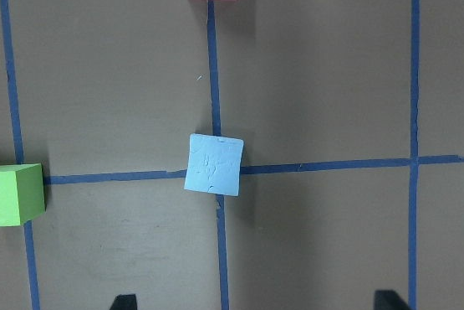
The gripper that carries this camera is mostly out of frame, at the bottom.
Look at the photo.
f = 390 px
<question>How far from the camera would you say the block at (2,195) is? In cm, please. Reply in plain English.</question>
<answer>Relative to the camera, the block at (2,195) sits at a depth of 41.1cm.</answer>
<question>Left or right of the gripper: the block at (2,195)? Reply in plain English.</question>
<answer>Relative to the gripper, the block at (2,195) is on the left.</answer>
